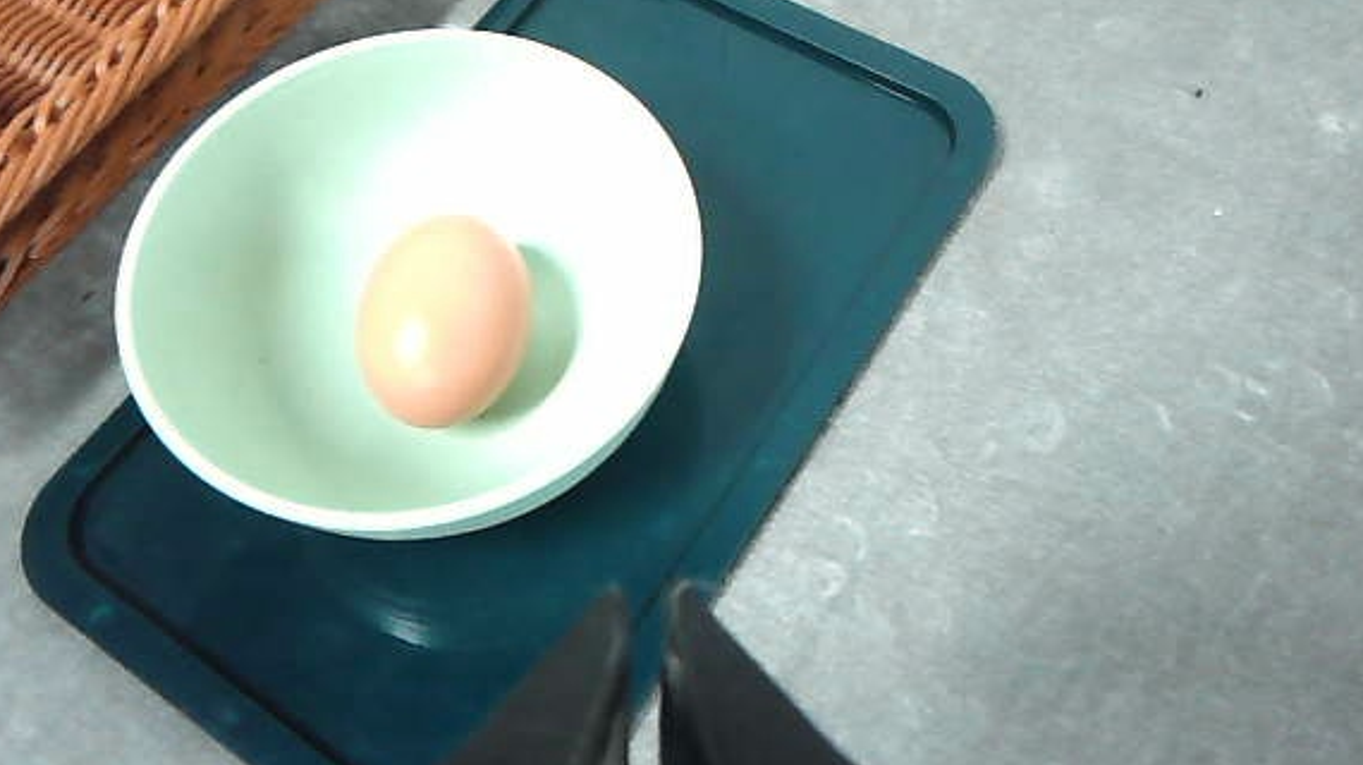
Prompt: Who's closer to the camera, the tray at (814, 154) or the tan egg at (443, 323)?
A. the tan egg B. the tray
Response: A

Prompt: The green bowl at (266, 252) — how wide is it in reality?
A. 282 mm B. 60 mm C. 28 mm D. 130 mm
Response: D

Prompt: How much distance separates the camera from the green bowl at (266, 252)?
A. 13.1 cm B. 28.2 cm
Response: B

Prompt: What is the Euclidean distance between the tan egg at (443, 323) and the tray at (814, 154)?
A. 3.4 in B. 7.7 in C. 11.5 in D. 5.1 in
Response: D

